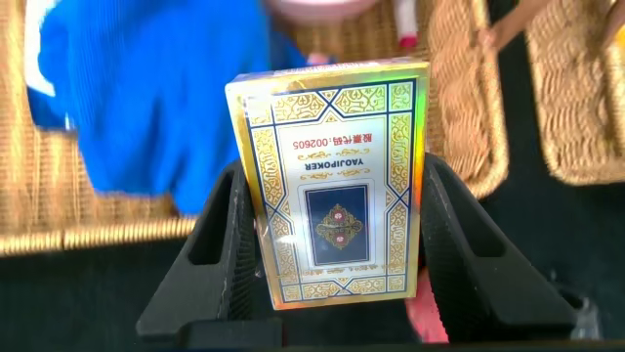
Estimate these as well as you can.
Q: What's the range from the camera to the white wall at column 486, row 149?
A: I can't find the white wall in this picture.
